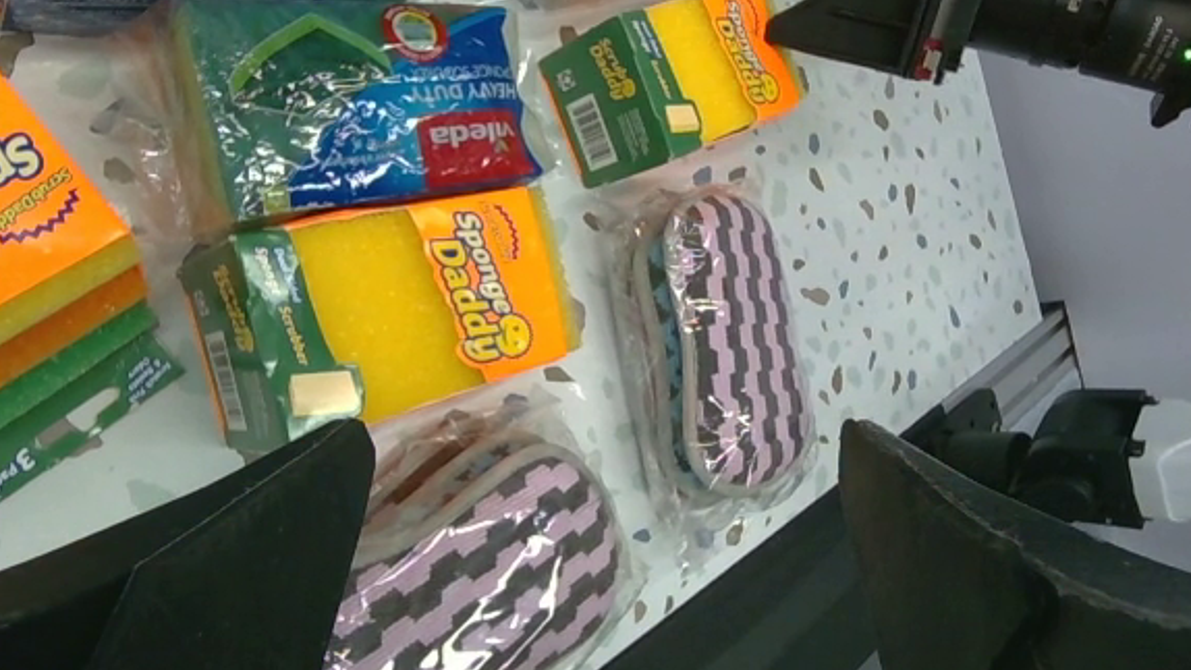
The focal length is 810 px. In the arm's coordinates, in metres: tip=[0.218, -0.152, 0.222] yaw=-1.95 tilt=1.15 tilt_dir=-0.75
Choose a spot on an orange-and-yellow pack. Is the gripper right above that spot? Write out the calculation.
Orange-and-yellow pack: pixel (48, 243)
Going straight down, the gripper lands at: (265, 435)
Offset right in the image ≈ -0.078 m
Offset up in the image ≈ 0.050 m
Image right, in the arm's axes = (cos(yaw), sin(yaw)) = (cos(-1.95), sin(-1.95)) = (-0.370, -0.929)
Image up, in the arm's axes = (-sin(yaw), cos(yaw)) = (0.929, -0.370)
Move = offset right * image right + offset up * image up = -0.078 * (-0.370, -0.929) + 0.050 * (0.929, -0.370) = (0.075, 0.054) m
New position = tip + move = (0.218, -0.152) + (0.075, 0.054) = (0.293, -0.098) m
Distance to move = sqrt(0.075^2 + 0.054^2) = 0.092 m
Lined up (within 0.02 m)? 0.092 >= 0.02, so no
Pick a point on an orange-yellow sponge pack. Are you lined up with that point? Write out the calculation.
Orange-yellow sponge pack: pixel (376, 312)
Going straight down, the gripper lands at: (265, 435)
Offset right in the image ≈ 0.016 m
Offset up in the image ≈ 0.042 m
Image right, in the arm's axes = (cos(yaw), sin(yaw)) = (cos(-1.95), sin(-1.95)) = (-0.370, -0.929)
Image up, in the arm's axes = (-sin(yaw), cos(yaw)) = (0.929, -0.370)
Move = offset right * image right + offset up * image up = 0.016 * (-0.370, -0.929) + 0.042 * (0.929, -0.370) = (0.033, -0.030) m
New position = tip + move = (0.218, -0.152) + (0.033, -0.030) = (0.251, -0.182) m
Distance to move = sqrt(0.033^2 + (-0.030)^2) = 0.045 m
Lined up (within 0.02 m)? 0.045 >= 0.02, so no
